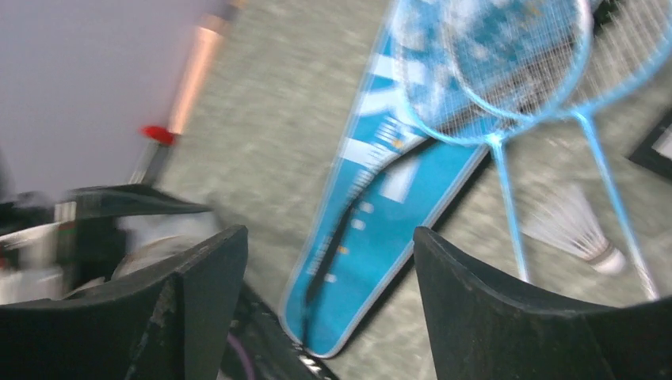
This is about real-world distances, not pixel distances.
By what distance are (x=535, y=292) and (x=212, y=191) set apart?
0.588 meters

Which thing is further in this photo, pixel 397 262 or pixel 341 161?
pixel 341 161

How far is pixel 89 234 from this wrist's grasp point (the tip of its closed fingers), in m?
0.248

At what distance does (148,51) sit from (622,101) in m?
0.688

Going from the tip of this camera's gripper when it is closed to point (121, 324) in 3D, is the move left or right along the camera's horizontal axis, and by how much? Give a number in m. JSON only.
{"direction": "left", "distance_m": 0.036}

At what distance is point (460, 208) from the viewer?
0.383 metres

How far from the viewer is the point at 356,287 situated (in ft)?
1.369

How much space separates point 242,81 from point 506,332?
61.4 cm

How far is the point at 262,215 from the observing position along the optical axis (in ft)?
1.742

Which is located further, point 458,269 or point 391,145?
point 391,145

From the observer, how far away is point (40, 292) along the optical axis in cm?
22.5

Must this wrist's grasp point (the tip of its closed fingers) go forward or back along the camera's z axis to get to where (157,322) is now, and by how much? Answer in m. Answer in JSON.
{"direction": "back", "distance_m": 0.072}

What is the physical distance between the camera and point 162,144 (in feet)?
2.214

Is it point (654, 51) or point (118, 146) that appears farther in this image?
point (118, 146)

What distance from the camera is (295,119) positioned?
20.71 inches

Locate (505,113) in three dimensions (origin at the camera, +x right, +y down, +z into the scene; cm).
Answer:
(17.0, -7.8, 35.4)

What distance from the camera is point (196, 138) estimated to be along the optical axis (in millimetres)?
643

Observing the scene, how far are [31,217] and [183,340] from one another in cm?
30.4

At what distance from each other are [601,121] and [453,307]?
13.20 inches

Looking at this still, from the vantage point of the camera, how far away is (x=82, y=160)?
1.991ft

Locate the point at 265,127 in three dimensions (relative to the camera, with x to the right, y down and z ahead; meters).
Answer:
(-0.123, -0.099, 0.554)

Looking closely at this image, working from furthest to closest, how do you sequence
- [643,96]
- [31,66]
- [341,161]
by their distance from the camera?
[31,66]
[341,161]
[643,96]

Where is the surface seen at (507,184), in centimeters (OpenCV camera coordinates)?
(16.5, -0.4, 34.2)

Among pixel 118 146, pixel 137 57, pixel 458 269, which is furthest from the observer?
pixel 118 146

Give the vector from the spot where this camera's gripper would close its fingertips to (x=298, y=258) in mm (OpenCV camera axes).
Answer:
(-56, 80, 336)

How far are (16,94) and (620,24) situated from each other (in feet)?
2.528

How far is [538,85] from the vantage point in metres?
0.354
